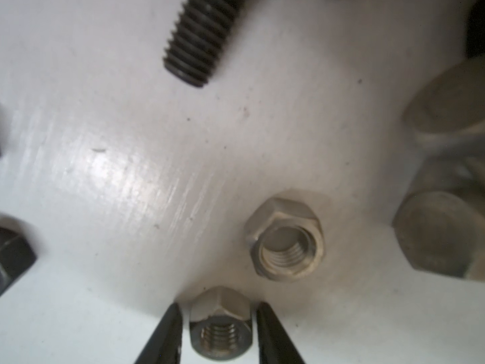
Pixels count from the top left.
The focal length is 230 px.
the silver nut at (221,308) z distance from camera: 8.3 centimetres
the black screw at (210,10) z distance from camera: 5.2 centimetres
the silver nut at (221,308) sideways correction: right by 0.2 centimetres
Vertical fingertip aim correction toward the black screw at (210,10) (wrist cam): up
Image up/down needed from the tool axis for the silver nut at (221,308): up
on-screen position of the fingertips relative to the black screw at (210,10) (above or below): below
